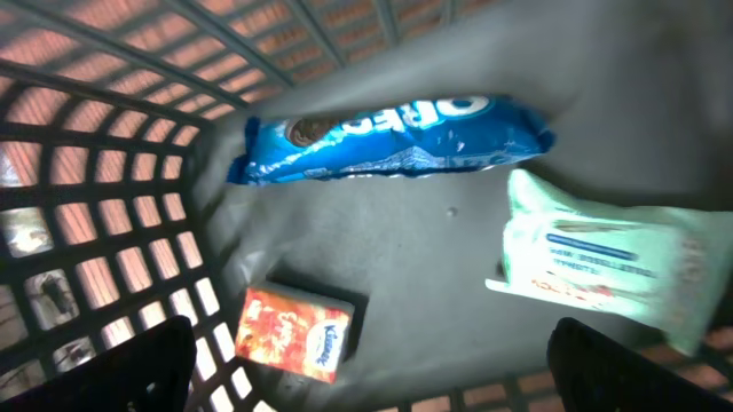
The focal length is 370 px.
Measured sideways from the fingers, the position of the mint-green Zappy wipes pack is 6 inches right.
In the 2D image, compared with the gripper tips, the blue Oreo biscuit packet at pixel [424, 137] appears higher.
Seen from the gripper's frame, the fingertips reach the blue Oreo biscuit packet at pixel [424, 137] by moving 1 inch right, 0 inches up and 6 inches forward.
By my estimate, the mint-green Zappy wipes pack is 8 inches from the camera.
